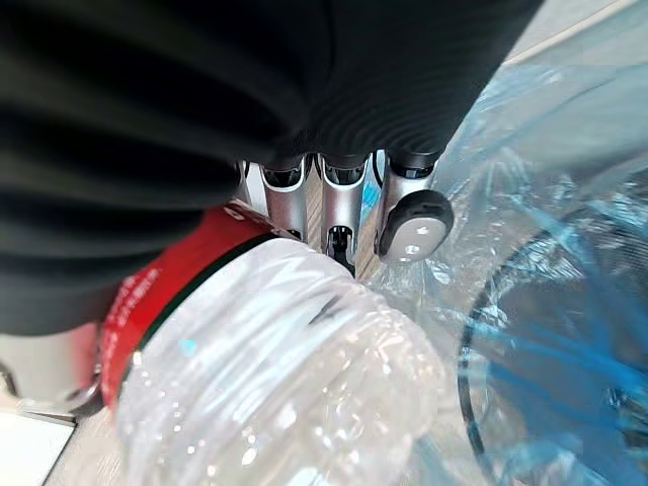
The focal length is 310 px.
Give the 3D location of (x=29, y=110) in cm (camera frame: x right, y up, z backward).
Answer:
(-3.7, 1.9, -3.9)

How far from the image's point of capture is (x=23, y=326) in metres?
0.067

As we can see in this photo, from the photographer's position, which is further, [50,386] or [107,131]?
[50,386]

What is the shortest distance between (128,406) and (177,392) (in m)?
0.016

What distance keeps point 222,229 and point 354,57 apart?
5.3 centimetres

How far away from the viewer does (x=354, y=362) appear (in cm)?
7.9

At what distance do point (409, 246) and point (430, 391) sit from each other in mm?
53

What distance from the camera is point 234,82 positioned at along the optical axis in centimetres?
4.7

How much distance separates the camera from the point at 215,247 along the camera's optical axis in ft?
0.264

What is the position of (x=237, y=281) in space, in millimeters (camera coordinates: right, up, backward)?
(-20, -7, -77)

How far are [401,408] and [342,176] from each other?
77 mm

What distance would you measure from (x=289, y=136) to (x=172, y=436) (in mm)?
72

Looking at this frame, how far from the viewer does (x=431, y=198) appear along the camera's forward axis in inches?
4.22

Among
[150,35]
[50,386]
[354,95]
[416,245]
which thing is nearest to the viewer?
[150,35]

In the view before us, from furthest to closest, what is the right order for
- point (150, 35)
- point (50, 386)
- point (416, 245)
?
point (416, 245), point (50, 386), point (150, 35)

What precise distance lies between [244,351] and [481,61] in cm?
7.8

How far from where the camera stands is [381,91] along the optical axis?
6.1cm

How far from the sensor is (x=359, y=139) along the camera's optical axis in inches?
2.95

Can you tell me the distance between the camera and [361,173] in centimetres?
11.4

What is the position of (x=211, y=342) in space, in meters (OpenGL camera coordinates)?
(-0.025, -0.021, -0.072)

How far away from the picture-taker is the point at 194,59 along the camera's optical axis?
42 millimetres

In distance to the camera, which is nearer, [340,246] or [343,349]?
[343,349]

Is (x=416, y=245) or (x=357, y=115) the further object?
(x=416, y=245)
